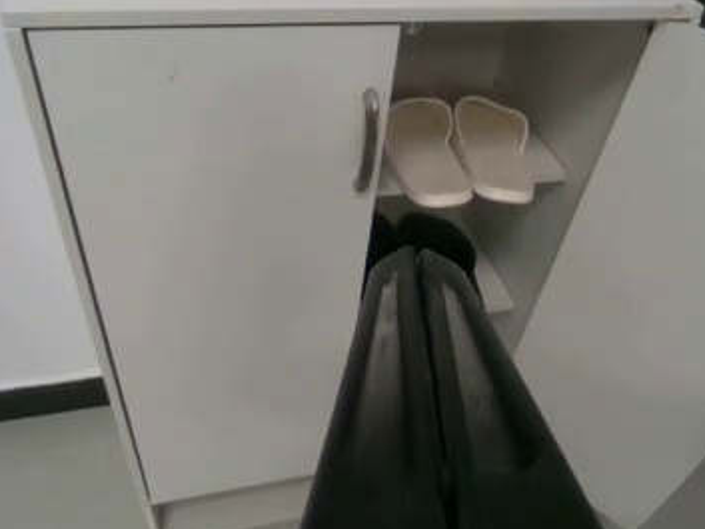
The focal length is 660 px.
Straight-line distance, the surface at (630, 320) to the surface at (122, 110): 522 mm.
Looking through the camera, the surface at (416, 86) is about 802 mm away.
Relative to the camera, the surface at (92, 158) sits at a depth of 449 mm.
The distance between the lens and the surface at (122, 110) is 433 mm.
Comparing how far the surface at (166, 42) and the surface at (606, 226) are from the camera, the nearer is the surface at (166, 42).
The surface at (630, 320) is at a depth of 670 mm.
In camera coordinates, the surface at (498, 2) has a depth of 465 mm.
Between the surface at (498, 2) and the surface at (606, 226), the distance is 269 mm.
